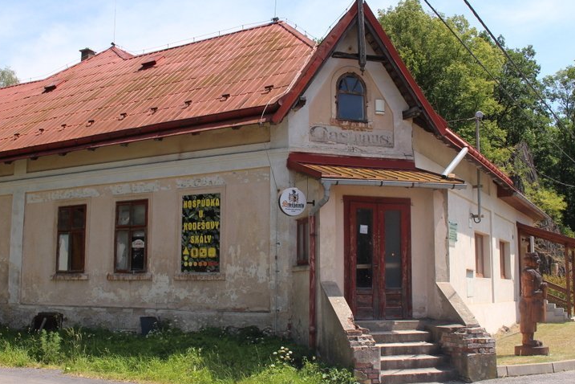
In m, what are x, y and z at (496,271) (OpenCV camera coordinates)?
(6.17, 2.34, 19.00)

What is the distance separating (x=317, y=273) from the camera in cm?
1145

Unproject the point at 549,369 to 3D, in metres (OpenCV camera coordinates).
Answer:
(4.62, 3.13, 11.29)

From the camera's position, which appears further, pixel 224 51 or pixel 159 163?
pixel 224 51

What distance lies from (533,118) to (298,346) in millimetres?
38305

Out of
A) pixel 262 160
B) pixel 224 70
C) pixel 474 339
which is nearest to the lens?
pixel 474 339

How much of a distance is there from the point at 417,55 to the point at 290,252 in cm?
2335

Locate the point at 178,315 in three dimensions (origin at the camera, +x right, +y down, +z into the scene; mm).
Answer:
(-2247, 2535, 13160)

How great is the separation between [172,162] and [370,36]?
4.90 m

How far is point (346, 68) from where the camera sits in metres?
13.2

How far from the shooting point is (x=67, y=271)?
15151 mm

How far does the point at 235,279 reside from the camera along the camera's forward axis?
12675mm

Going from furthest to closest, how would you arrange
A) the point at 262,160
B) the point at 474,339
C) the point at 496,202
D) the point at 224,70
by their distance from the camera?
the point at 496,202 → the point at 224,70 → the point at 262,160 → the point at 474,339

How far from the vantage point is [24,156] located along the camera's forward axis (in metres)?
15.5

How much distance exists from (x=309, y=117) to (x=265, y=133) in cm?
93

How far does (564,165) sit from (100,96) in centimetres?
4307

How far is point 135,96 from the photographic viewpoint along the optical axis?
53.0ft

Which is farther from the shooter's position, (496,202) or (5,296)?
(496,202)

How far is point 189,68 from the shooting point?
54.7ft

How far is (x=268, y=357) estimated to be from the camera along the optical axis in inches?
426

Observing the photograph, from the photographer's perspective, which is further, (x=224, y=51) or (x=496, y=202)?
(x=496, y=202)

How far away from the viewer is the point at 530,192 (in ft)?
141

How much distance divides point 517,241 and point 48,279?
632 inches
